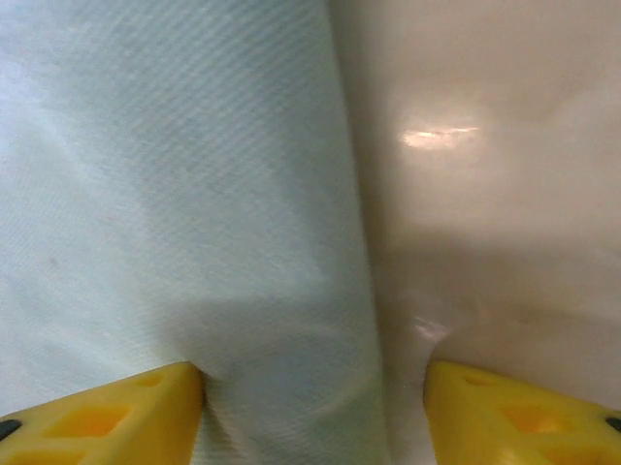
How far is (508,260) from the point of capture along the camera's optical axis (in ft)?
0.248

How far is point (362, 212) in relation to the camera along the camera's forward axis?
0.285 feet

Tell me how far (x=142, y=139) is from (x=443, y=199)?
62 mm

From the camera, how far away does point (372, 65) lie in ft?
0.249

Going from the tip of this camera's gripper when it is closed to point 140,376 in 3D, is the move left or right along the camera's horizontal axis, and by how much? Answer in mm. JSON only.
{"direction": "left", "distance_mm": 37}

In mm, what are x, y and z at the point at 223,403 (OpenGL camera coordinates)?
(-21, -40, -90)

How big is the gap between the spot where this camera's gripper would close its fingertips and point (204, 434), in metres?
0.032

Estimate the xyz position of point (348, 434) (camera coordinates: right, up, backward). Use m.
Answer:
(0.009, -0.048, -0.093)

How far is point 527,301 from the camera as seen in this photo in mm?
76

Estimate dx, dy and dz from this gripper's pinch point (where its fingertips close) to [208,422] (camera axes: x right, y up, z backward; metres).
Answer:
(-0.026, -0.012, -0.002)

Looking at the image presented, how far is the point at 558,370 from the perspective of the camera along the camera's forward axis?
7.8 centimetres

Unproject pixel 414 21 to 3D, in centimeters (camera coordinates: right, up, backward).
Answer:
(1.9, 4.0, -7.0)

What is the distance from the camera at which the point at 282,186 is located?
2.89 inches

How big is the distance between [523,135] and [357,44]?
36 mm

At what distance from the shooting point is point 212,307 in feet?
0.272

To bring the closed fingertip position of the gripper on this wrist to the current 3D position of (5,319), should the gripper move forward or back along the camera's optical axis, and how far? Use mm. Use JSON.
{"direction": "forward", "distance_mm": 36}

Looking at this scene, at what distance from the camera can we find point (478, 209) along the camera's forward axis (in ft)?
0.247

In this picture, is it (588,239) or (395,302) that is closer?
(588,239)

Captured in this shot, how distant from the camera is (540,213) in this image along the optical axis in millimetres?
70

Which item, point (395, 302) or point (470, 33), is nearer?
point (470, 33)

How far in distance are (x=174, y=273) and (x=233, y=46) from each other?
4.8 cm

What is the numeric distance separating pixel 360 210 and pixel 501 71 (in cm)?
3.8

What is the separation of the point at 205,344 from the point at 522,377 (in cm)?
7.0

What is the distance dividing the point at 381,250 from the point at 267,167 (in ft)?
0.109

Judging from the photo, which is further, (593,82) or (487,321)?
(487,321)
